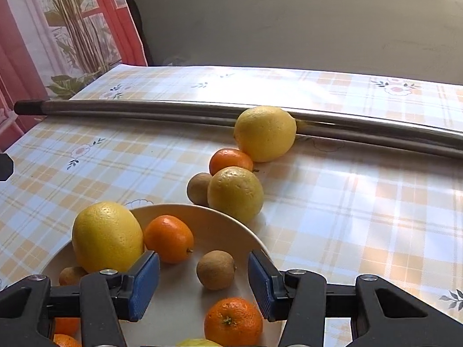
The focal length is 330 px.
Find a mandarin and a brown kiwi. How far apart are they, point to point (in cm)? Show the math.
Mandarin: pixel (168, 239), depth ≈ 23.9 cm
Brown kiwi: pixel (216, 269), depth ≈ 21.9 cm
Difference across the image ≈ 3.9 cm
Depth difference = 23.9 - 21.9 = 2.0 cm
Distance = sqrt(difference across the image^2 + depth difference^2) = sqrt(3.9^2 + 2.0^2) = 4.4 cm
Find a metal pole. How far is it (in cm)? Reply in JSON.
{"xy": [393, 131], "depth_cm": 28.3}
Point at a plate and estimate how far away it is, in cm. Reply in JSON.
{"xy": [239, 229], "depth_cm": 23.7}
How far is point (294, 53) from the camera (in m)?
1.42
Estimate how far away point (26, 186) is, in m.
0.41
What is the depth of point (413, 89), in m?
0.38
